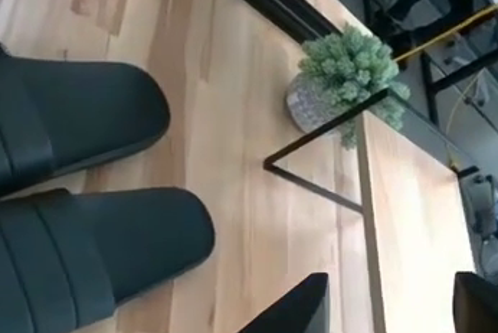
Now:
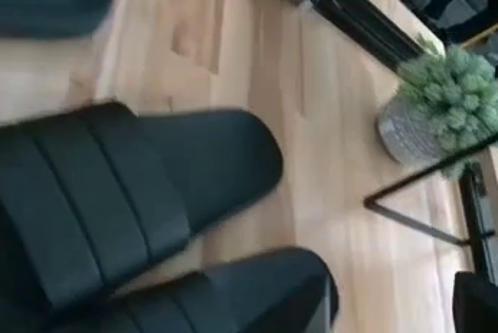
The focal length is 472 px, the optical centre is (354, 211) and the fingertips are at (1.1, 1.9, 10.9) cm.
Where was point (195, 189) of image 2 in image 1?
[69, 125]
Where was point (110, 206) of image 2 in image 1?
out of view
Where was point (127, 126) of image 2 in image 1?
out of view
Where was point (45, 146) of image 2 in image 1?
out of view
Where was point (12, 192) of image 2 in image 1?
out of view
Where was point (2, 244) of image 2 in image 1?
out of view
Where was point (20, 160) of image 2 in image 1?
out of view
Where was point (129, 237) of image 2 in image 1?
out of view
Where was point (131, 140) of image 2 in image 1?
[3, 74]
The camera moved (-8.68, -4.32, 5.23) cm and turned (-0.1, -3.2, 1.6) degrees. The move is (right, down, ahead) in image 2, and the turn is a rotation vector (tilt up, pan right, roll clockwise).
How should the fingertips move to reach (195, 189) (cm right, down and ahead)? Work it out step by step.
Same point in image 1: (69, 125)
Lens distortion: small
With the camera's turn undone = (69, 125) rotated by (0.1, 3.2, -1.6) degrees = (102, 134)
Disparity in x = 102 − 195 = -93 px
Pixels from centre = 102 − 354 = -252 px
Depth = (focal length × move right − pixels from centre × move ahead) / disparity = (472 × (-8.68) − (-252) × 5.23) / (-93) = (-4096.96 − (-1317.96)) / (-93) = -2779 / (-93) = 29.9 cm
Right of the camera = (x − centre x) × depth / focal length = (195 − 354) × 29.9 / 472 = -10.1 cm
Down from the camera = (y − centre y) × depth / focal length = (189 − 211) × 29.9 / 472 = -1.4 cm
From the fingertips = (right, down, depth) − fingertips = (-10.1, -1.4, 29.9) − (1.1, 1.9, 10.9) = (-11.2, -3.3, 19.0) cm
Between the fingers? no
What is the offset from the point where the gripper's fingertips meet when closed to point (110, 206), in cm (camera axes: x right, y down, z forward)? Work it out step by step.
Same point in image 1: out of view, so can't triangulate
Estimated depth ≈ 22.6 cm
Right of the camera = (x − centre x) × depth / focal length = (110 − 354) × 22.6 / 472 = -11.7 cm
Down from the camera = (y − centre y) × depth / focal length = (206 − 211) × 22.6 / 472 = -0.2 cm
From the fingertips = (right, down, depth) − fingertips = (-11.7, -0.2, 22.6) − (1.1, 1.9, 10.9) = (-12.8, -2.1, 11.7) cm
Between the fingers? no
